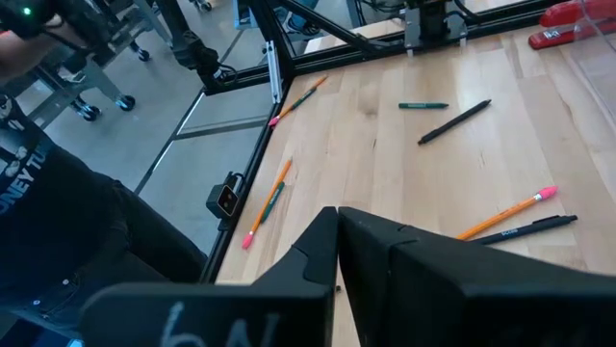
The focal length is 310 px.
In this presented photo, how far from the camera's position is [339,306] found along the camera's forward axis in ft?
1.271

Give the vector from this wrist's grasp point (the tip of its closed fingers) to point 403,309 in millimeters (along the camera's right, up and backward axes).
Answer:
(7, -7, 52)

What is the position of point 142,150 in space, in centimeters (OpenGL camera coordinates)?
(-146.4, 18.3, -277.1)

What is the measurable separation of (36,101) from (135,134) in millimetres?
1845

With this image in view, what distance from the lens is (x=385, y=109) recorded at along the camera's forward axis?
60.9cm

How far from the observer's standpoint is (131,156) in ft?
9.128

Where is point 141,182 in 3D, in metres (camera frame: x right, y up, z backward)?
(-1.281, -0.088, -2.411)

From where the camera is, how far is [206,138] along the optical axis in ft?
8.188

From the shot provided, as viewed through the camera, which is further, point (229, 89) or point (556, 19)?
point (229, 89)

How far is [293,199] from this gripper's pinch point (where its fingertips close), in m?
0.433

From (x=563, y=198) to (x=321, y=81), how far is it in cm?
53.4

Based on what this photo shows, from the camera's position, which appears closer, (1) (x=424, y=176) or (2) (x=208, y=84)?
(1) (x=424, y=176)

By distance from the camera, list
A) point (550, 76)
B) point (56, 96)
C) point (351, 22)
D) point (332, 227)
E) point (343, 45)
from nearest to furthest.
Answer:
point (332, 227) < point (550, 76) < point (343, 45) < point (351, 22) < point (56, 96)

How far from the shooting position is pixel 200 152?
237.1cm

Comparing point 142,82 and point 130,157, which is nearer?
point 130,157

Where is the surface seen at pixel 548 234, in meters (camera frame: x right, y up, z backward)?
(0.280, -0.073, -0.358)

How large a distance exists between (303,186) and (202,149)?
2024 millimetres

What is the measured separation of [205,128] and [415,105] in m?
2.295

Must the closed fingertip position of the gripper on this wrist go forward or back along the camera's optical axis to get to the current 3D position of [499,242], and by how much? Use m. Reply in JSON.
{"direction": "forward", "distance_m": 0.262}

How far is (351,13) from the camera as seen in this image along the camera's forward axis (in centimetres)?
234.6

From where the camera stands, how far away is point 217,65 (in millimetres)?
879

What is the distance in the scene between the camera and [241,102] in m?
2.709

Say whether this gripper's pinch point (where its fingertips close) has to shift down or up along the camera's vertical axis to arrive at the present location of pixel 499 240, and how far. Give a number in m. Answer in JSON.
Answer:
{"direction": "down", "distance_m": 0.064}

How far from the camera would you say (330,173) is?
1.792 ft

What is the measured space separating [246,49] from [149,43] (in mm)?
2565

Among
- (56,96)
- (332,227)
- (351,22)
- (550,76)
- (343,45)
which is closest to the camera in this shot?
(332,227)

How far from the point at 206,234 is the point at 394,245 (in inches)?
71.98
